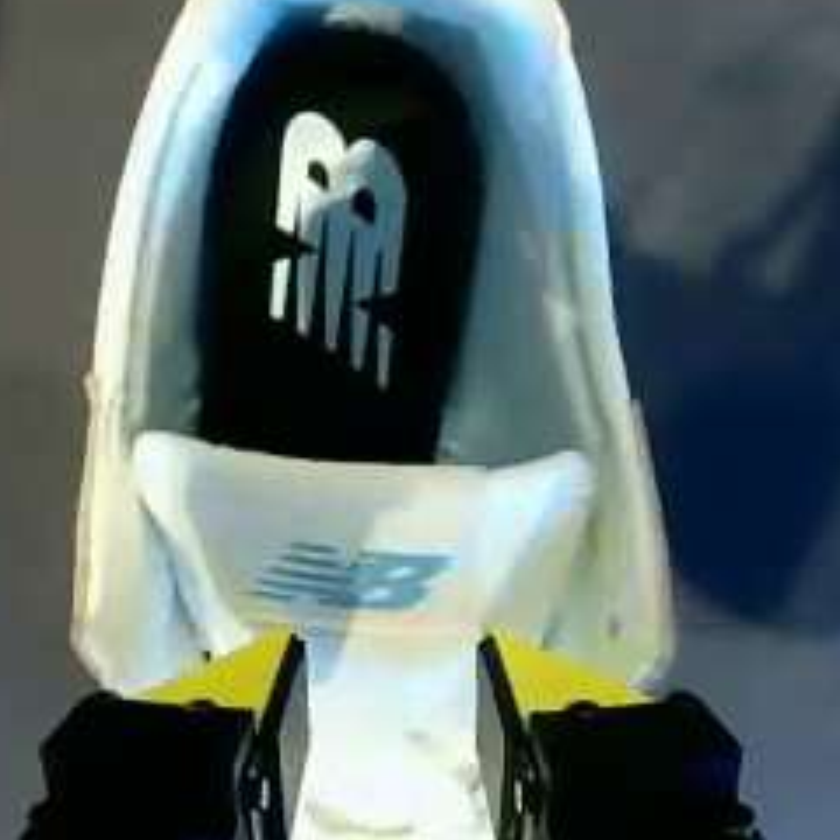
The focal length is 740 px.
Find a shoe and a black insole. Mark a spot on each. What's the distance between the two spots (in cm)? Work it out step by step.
Shoe: at (365, 428), depth ≈ 16.5 cm
Black insole: at (341, 187), depth ≈ 15.3 cm
Gap in the image plane ≈ 5.2 cm
Depth gap = 16.5 - 15.3 = 1.2 cm
Total distance = √(gap in the image plane² + depth gap²) = √(5.2² + 1.2²) = 5.3 cm
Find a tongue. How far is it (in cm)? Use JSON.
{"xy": [390, 561], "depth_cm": 10.8}
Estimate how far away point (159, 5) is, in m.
0.190
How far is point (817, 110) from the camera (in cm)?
19.9
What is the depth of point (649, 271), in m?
0.204
